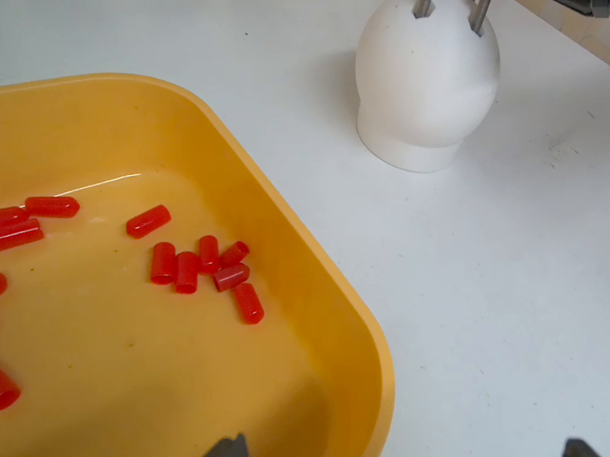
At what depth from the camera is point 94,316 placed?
24.0 cm

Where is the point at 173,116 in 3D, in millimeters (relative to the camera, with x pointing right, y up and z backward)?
(-76, 64, -274)

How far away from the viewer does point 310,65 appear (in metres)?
0.418

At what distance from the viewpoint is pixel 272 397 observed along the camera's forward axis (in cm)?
21.6

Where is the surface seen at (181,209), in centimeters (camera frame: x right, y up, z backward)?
(-7.5, 1.2, -28.7)

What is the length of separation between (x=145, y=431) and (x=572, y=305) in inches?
10.83

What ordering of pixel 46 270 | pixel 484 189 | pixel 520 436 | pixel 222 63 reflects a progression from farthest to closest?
pixel 222 63
pixel 484 189
pixel 46 270
pixel 520 436

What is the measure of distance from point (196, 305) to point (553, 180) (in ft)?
1.063

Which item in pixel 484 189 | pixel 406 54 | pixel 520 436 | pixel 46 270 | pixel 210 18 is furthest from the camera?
pixel 210 18

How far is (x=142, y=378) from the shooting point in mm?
221

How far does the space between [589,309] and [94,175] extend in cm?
34.9

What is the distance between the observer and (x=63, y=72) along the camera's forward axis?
14.49 inches

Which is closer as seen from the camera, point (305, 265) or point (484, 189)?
point (305, 265)

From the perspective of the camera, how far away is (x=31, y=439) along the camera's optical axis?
205mm

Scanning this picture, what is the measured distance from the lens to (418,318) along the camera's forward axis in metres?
0.250

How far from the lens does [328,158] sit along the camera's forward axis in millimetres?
336

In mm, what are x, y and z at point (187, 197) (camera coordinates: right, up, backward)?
(-73, 19, -293)

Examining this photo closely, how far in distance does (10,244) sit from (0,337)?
0.051 m

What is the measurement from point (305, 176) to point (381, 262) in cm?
9.1

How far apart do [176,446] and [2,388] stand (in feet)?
0.251

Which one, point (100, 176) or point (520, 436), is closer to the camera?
point (520, 436)

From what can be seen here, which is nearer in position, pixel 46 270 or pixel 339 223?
pixel 46 270

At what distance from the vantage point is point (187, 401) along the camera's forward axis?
215 millimetres
